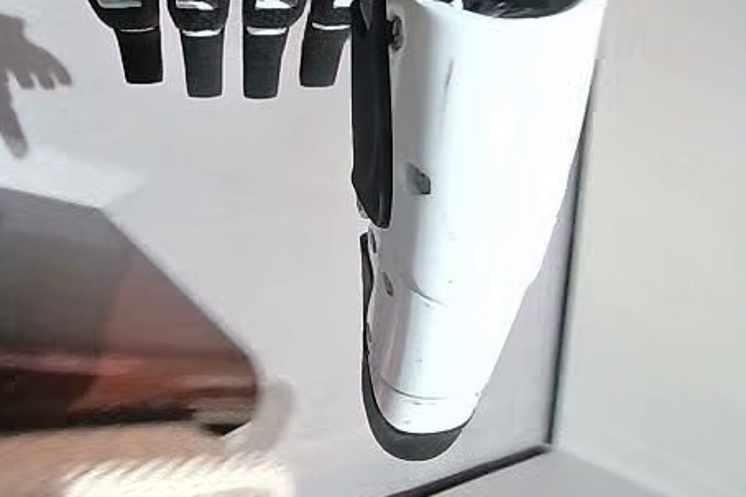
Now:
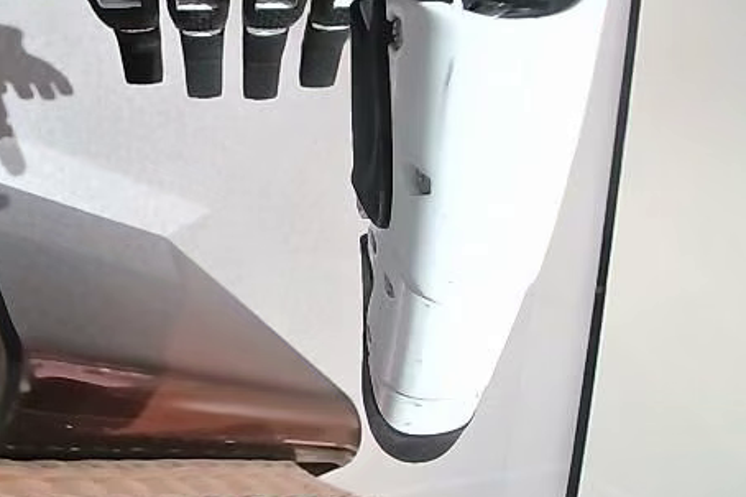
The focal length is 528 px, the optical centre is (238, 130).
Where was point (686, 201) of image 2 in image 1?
[656, 135]
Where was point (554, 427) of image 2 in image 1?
[532, 359]
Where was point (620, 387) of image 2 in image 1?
[593, 319]
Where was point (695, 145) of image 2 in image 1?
[667, 79]
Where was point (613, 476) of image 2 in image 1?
[588, 402]
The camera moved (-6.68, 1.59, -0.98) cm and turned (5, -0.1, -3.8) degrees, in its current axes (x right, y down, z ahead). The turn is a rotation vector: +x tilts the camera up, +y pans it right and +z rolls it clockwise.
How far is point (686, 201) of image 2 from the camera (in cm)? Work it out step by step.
Same point in image 1: (656, 135)
Lens distortion: small
With the camera's turn undone = (656, 135) rotated by (-5, 0.1, 3.8) degrees = (658, 209)
Parallax in x = 658 − 686 = -28 px
Pixels from centre = 658 − 238 = 420 px
Depth = (focal length × move right − pixels from centre × move ahead) / parallax = (528 × (-6.68) − 420 × (-0.98)) / (-28) = (-3527.04 − (-411.6)) / (-28) = -3115.44 / (-28) = 111.3 cm
